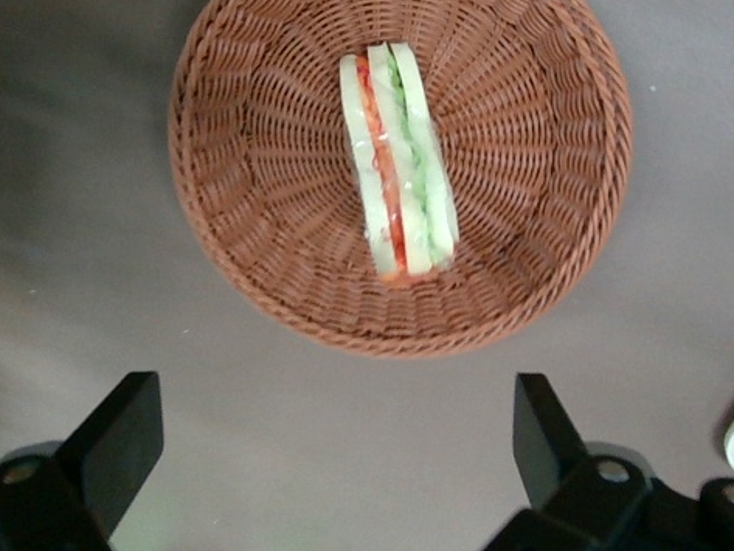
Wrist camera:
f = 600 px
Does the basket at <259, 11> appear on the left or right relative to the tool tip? Left
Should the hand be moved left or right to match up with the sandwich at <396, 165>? Right
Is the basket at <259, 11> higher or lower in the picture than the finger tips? Higher
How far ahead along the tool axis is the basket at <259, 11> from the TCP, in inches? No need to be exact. ~10 inches
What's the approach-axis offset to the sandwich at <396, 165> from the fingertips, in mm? ~190 millimetres
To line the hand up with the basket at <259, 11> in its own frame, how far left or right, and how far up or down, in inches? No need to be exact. Left: 3 inches / up: 5 inches
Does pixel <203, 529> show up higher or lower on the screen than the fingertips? Lower
